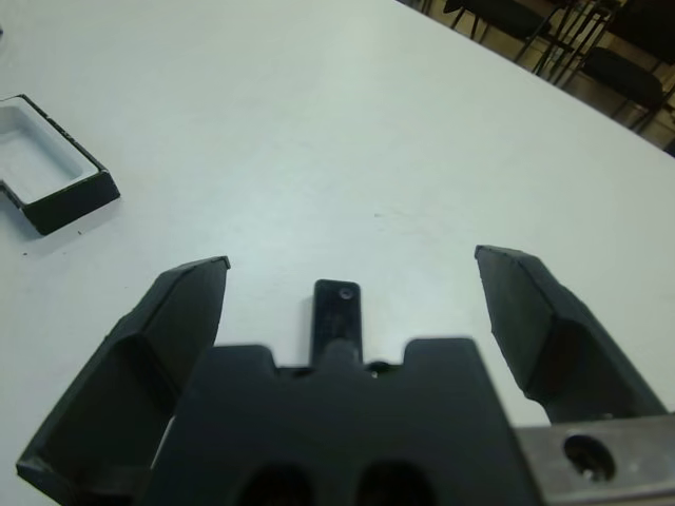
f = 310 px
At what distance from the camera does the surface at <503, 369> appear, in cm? 19 centimeters
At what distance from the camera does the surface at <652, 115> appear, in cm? 172 centimeters
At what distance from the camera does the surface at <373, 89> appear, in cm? 36 centimeters
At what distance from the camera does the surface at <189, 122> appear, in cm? 26 centimeters
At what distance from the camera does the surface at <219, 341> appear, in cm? 17 centimeters
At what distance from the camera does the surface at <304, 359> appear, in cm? 17 centimeters
